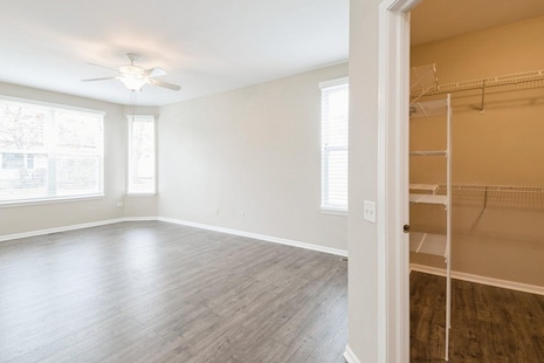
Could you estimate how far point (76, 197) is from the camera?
5.52m

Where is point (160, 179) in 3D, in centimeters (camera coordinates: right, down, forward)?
(-271, -7, 645)

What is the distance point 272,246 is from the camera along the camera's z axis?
14.9 ft

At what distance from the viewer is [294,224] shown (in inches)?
179

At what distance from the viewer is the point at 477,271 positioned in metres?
3.23

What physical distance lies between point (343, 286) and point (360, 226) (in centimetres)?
157

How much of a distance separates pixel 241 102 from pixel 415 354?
4351 mm

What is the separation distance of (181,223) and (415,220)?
4.67 m

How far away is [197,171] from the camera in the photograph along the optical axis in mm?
5821

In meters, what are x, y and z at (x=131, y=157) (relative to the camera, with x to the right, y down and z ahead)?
(-3.36, -0.59, 6.28)

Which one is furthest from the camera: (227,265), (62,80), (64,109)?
(64,109)

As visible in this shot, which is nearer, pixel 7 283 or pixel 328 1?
pixel 328 1

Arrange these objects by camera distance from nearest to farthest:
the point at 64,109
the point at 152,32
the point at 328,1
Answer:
the point at 328,1, the point at 152,32, the point at 64,109

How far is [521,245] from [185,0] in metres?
4.16

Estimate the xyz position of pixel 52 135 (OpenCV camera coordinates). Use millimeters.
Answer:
(-4339, -924, 5087)

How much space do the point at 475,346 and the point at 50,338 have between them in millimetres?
3198

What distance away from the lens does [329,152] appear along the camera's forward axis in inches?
165

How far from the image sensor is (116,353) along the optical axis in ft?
6.47

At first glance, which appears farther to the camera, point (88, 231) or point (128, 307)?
point (88, 231)

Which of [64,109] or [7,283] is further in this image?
[64,109]

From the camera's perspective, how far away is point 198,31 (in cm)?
291

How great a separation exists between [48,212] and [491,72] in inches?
288

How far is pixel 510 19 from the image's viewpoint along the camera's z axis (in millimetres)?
2830
